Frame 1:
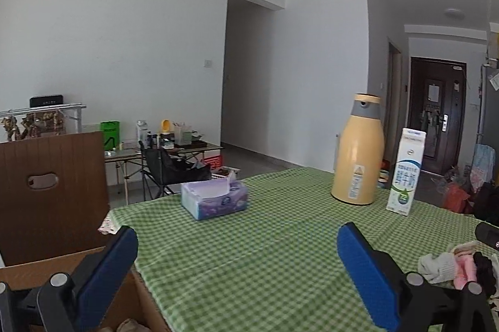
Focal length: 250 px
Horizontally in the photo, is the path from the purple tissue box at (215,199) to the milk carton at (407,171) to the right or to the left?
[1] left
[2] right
2
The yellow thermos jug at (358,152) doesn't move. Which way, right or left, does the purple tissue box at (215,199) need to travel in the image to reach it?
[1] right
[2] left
1
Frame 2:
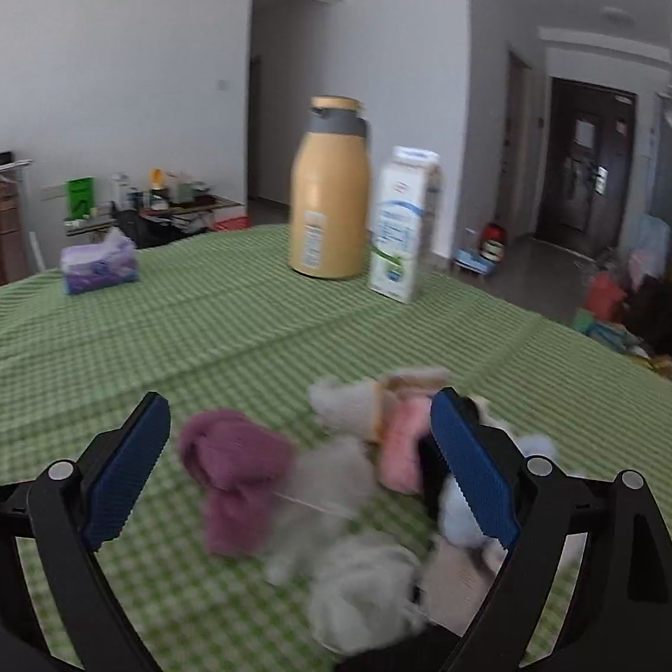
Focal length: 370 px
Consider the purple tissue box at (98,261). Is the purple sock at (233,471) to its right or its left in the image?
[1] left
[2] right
2
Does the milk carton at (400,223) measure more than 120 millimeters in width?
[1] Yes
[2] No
2
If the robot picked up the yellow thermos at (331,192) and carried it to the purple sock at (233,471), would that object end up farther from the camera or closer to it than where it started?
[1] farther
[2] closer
2
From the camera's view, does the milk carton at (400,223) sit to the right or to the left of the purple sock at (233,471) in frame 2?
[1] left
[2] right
2
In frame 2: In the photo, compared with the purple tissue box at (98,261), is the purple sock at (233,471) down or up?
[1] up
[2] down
2
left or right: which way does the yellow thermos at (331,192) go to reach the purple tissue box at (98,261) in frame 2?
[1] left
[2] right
1
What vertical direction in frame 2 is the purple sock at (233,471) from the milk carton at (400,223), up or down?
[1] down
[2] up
1
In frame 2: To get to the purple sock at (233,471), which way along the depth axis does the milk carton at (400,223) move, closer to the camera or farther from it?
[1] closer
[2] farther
1
